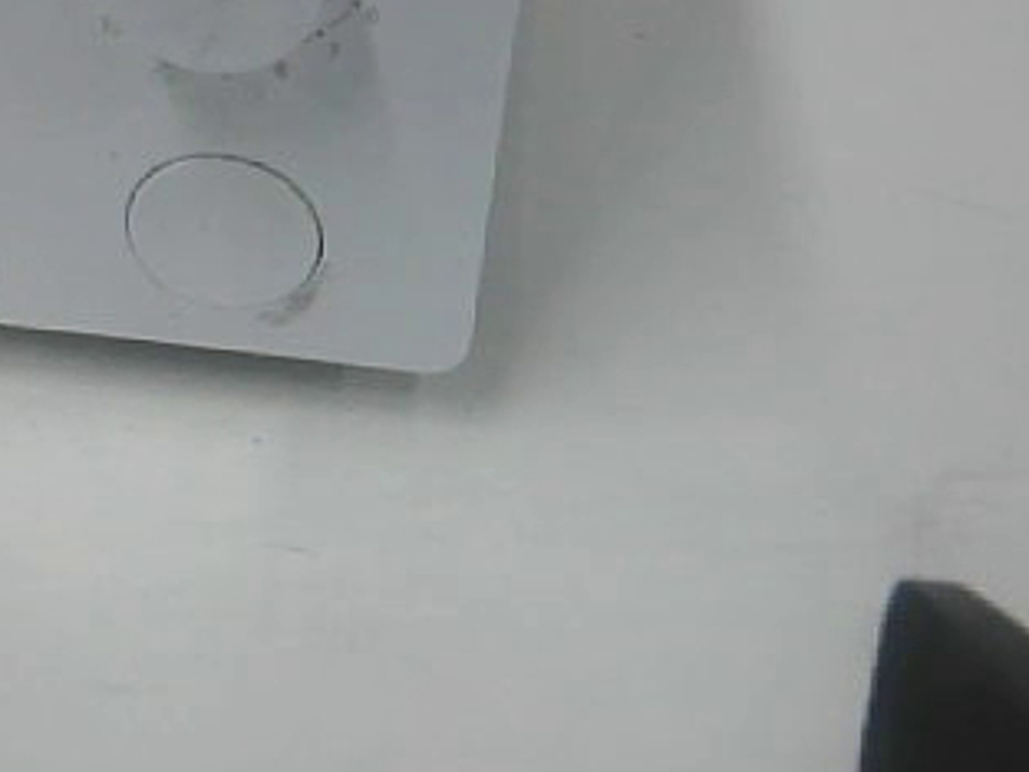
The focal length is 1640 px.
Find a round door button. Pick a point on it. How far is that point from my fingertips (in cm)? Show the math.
Where the fingertips would meet: at (407, 699), depth ≈ 12.0 cm
Round door button: at (225, 239), depth ≈ 29.8 cm
Ahead = object depth - fingertip depth = 29.8 - 12.0 = 17.8 cm
Right of the fingertips ≈ -3.3 cm
Down from the fingertips ≈ -3.7 cm
Total distance = sqrt(ahead^2 + right^2 + down^2) = sqrt(17.8^2 + (-3.3)^2 + (-3.7)^2) = 18.5 cm
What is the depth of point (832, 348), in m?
0.36
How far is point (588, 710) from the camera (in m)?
0.28
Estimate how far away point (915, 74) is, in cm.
45.6
